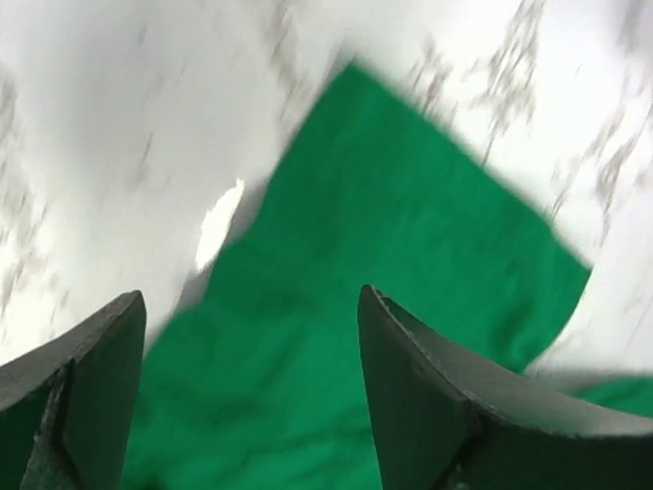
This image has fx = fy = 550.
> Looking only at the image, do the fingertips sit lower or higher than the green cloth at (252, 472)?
higher
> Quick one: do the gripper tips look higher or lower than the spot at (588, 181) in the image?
lower
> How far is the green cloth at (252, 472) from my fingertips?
12.3 cm
